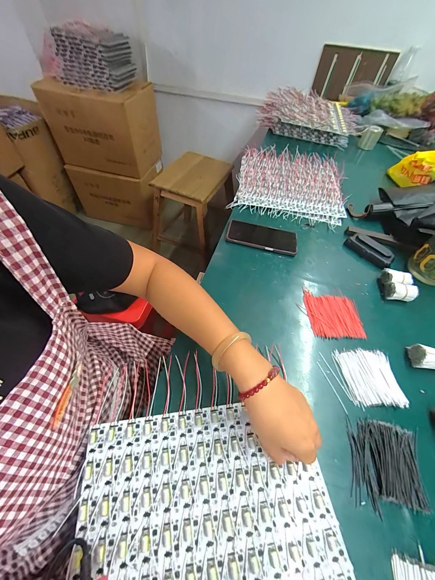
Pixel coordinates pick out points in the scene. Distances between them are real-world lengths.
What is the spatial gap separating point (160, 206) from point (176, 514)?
112.5cm

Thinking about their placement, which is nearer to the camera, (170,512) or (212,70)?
(170,512)

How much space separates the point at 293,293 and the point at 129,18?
1.497 metres

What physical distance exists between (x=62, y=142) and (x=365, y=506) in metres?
1.677

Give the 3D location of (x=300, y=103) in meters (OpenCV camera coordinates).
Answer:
(0.328, -0.738, 0.911)

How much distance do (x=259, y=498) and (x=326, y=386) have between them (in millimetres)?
179

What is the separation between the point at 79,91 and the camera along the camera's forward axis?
105.6cm

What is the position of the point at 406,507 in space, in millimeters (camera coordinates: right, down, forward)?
(236, 271, 286)

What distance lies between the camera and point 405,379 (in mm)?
383

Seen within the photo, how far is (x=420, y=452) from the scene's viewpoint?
320 mm

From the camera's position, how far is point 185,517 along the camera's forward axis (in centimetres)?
26.3

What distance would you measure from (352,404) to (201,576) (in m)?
0.278

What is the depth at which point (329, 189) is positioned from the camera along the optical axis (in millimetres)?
654

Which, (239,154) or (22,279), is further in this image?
(239,154)

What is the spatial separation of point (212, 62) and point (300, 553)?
1471 mm

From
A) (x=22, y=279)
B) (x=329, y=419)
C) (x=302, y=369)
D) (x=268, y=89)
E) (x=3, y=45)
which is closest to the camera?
(x=22, y=279)

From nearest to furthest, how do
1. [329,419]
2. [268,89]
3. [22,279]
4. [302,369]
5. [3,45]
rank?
[22,279] < [329,419] < [302,369] < [268,89] < [3,45]

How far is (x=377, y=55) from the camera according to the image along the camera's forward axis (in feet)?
2.829

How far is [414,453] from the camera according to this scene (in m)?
0.314

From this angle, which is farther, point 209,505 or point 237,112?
point 237,112

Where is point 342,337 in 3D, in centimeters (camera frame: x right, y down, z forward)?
(22.4, 8.5, 41.2)

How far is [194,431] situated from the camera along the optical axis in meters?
0.311

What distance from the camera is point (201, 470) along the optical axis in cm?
28.8
